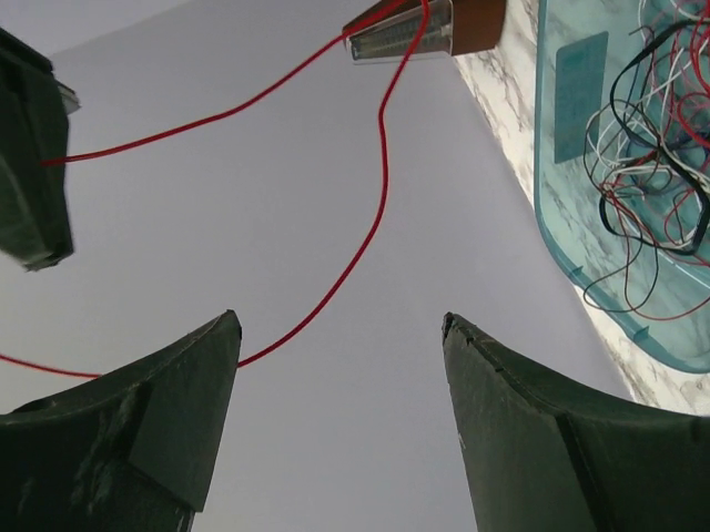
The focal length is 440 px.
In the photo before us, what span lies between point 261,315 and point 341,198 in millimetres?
229

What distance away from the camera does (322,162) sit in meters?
0.734

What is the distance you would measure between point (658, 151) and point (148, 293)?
69.6 cm

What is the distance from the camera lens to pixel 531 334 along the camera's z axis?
67.6 centimetres

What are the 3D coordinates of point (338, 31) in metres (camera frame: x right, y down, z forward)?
(-0.035, -0.435, 0.783)

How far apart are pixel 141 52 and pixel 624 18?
762 mm

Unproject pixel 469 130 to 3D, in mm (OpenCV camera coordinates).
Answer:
(191, -242, 742)

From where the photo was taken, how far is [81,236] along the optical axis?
71.2 cm

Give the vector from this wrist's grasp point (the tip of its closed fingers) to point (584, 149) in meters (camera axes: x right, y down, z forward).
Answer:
(0.247, -0.149, 0.309)

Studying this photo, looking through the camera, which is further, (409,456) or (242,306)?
(242,306)

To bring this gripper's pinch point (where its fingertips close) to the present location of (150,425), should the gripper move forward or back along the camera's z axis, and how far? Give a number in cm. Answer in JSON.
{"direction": "back", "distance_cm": 6.2}

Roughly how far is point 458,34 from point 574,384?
1.942 feet

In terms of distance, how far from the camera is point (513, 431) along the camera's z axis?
8.5cm

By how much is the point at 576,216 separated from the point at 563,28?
238 millimetres

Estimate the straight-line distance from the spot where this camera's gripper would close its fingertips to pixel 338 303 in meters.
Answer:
0.540

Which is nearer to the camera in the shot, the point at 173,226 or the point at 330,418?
the point at 330,418

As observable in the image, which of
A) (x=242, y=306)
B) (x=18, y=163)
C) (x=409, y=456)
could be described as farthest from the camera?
(x=242, y=306)

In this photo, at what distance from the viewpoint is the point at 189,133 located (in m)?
0.747

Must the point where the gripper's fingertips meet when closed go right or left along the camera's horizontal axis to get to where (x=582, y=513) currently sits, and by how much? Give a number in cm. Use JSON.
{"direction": "right", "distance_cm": 3.9}

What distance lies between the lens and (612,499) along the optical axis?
5.7 centimetres

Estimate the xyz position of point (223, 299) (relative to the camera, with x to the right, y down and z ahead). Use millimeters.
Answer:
(-214, 45, 690)

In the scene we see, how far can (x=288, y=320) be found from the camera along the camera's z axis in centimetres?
68.3

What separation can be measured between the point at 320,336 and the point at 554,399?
2.011ft

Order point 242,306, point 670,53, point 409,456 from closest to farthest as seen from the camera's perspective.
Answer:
point 670,53 < point 409,456 < point 242,306

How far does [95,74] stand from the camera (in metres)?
0.771

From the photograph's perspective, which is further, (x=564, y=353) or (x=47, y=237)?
(x=564, y=353)

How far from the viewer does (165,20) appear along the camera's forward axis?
0.791 meters
